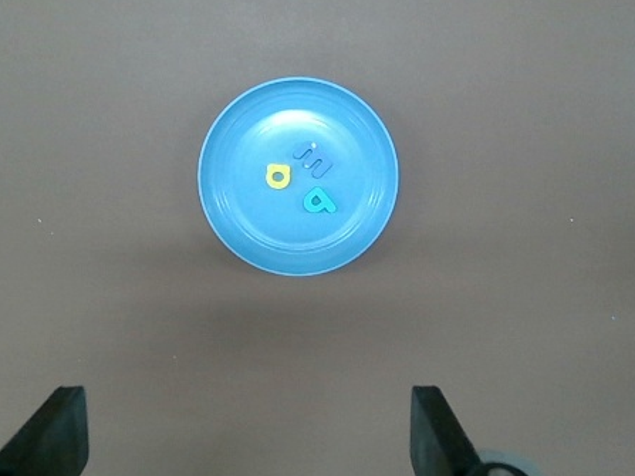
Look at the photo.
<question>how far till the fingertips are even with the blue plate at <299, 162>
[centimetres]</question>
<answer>around 39.8 cm</answer>
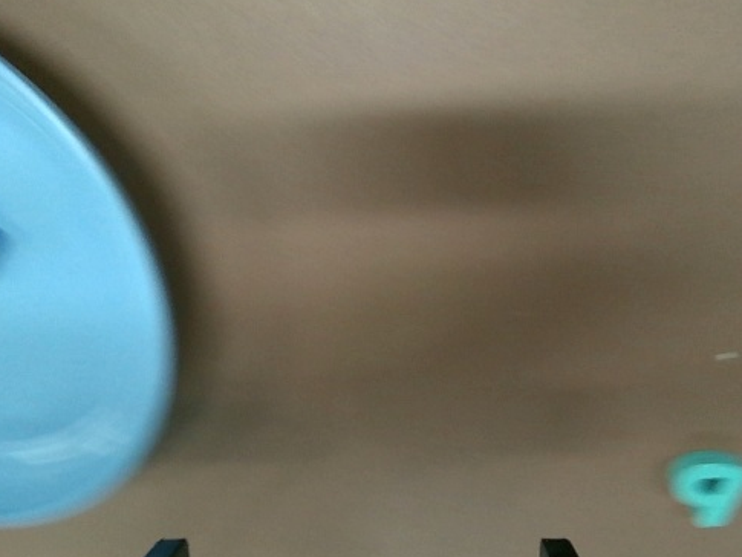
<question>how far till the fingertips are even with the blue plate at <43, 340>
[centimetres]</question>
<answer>around 5.8 cm</answer>
